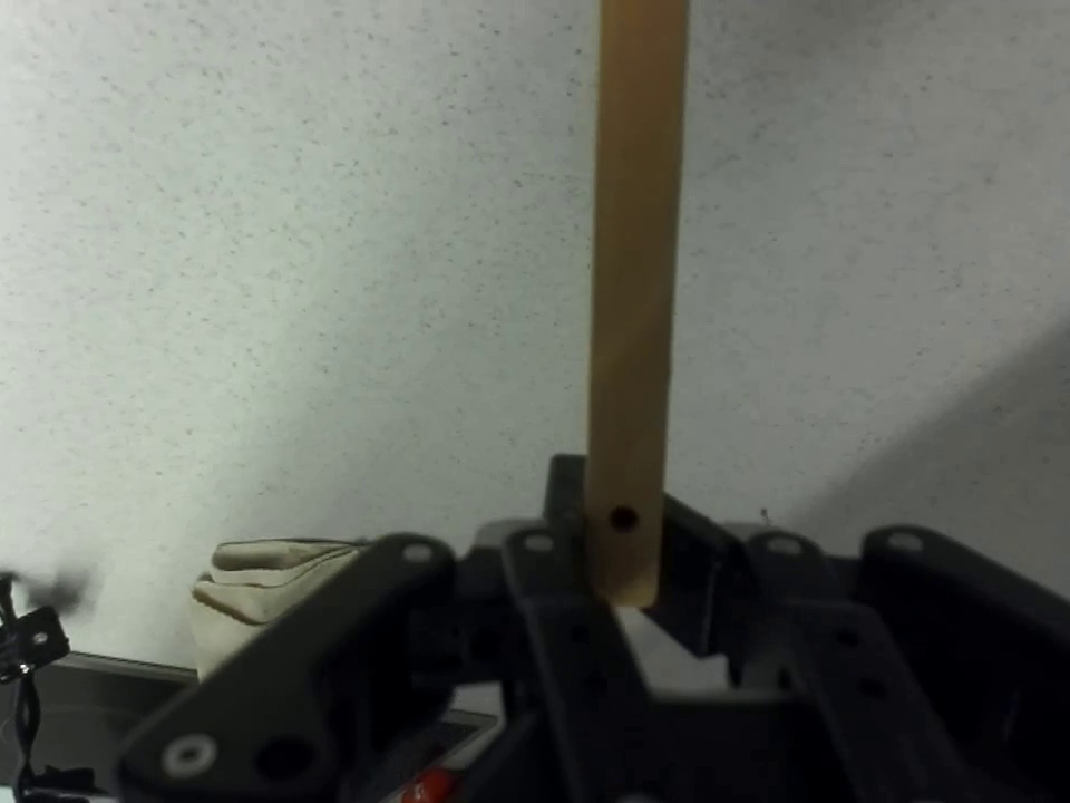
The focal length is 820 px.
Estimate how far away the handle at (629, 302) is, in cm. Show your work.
Physical size ≈ 1.2 cm
Endpoints: (591, 302), (673, 304)
Size in pixels = √((673 − 591)² + (304 − 302)²) = 82 px
Distance = focal length × physical size ÷ size in pixels = 820 × 1.2 ÷ 82 = 12.0 cm
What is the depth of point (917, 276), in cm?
37.2
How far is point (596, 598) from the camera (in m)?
0.105
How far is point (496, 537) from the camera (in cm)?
13.4
